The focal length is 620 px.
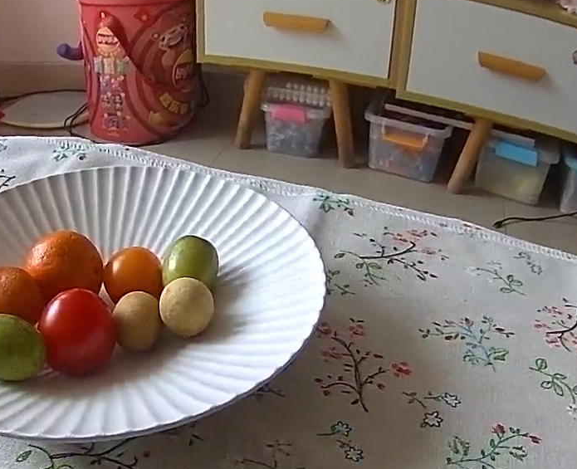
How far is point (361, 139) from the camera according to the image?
49.29 inches

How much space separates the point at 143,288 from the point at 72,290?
0.134 feet

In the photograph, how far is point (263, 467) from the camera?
0.23m

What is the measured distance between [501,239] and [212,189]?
205 millimetres

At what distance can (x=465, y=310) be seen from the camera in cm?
34.2

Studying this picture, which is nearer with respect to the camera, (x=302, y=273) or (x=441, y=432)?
(x=441, y=432)

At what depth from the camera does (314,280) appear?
0.28 m

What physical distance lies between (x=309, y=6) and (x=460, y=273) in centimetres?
82.9

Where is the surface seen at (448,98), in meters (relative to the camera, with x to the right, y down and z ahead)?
(0.293, -0.256, 1.091)

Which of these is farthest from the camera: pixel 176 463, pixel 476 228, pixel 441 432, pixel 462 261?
pixel 476 228

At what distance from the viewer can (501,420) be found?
0.27 m

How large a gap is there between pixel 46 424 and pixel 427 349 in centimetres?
19.2

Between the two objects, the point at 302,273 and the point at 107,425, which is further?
the point at 302,273

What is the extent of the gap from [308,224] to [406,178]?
0.88m

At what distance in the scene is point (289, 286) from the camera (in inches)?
11.11

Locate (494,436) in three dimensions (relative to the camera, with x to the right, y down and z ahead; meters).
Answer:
(0.096, 0.087, 0.261)

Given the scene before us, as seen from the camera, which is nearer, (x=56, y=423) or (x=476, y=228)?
(x=56, y=423)

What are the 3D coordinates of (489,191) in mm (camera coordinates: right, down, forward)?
(406, -99, 1210)

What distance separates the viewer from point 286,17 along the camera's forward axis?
109.4 cm

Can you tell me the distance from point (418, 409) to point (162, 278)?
13.5 cm

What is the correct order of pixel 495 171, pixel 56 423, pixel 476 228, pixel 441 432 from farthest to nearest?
pixel 495 171
pixel 476 228
pixel 441 432
pixel 56 423

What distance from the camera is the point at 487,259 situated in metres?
0.39

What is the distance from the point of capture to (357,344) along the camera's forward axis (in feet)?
1.00
